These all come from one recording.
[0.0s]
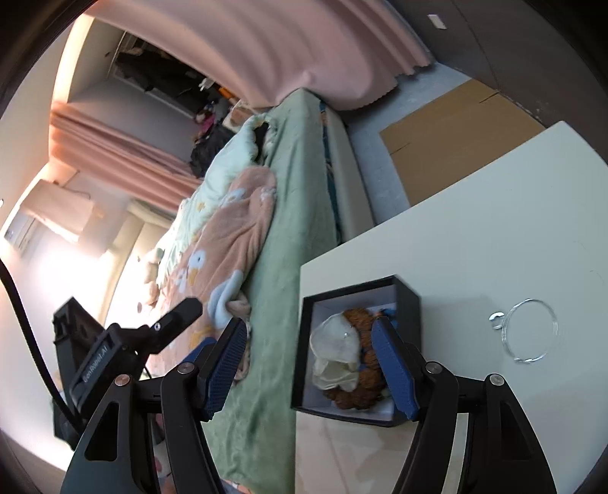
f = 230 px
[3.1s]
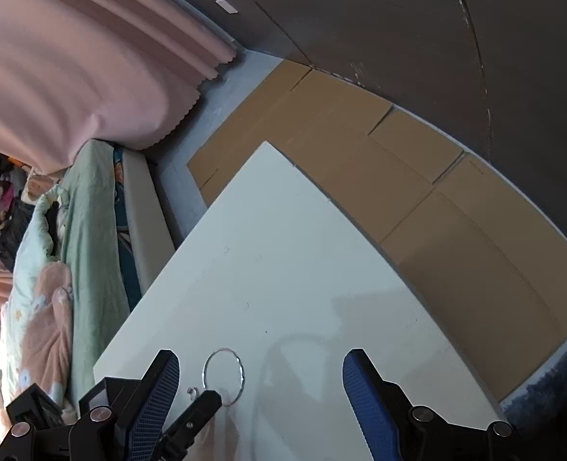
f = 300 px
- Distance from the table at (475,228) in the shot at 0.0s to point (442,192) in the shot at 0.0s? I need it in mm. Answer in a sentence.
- Measured point to point, point (442,192) in the shot at 0.0s and the table at (475,228) in the shot at 0.0s are 62 mm apart.
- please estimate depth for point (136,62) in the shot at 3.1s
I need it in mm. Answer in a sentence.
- From where the picture was taken, point (136,62) in the shot at 3.1s is about 1092 mm away.
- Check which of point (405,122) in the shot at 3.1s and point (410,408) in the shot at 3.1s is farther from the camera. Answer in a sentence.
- Looking at point (405,122) in the shot at 3.1s and point (410,408) in the shot at 3.1s, the one further back is point (405,122) in the shot at 3.1s.
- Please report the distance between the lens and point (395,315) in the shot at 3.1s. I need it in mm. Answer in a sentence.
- From where the picture was taken, point (395,315) in the shot at 3.1s is about 161 mm away.
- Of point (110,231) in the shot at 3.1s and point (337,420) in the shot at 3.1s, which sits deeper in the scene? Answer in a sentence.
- Between point (110,231) in the shot at 3.1s and point (337,420) in the shot at 3.1s, the one lying at greater depth is point (110,231) in the shot at 3.1s.
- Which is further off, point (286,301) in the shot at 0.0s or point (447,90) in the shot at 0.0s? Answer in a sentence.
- Out of point (286,301) in the shot at 0.0s and point (447,90) in the shot at 0.0s, the one further from the camera is point (447,90) in the shot at 0.0s.
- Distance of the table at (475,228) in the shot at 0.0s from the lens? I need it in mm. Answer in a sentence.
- The depth at the table at (475,228) in the shot at 0.0s is 181 mm.
